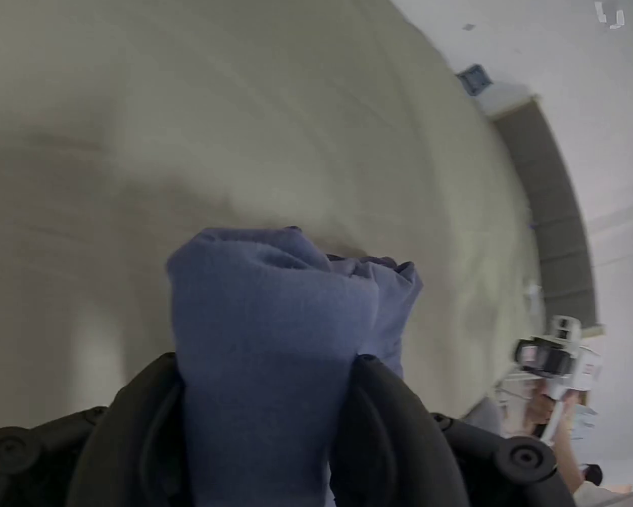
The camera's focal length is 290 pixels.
Please compare the point at (x=107, y=20) and the point at (x=409, y=50) and say which is nearer to the camera.
the point at (x=107, y=20)
Say how much deeper the point at (x=353, y=29) sits than the point at (x=206, y=425).
around 11.7 inches
Report the point-to-point distance between the point at (x=353, y=29) and the point at (x=69, y=215).
around 18.9 inches
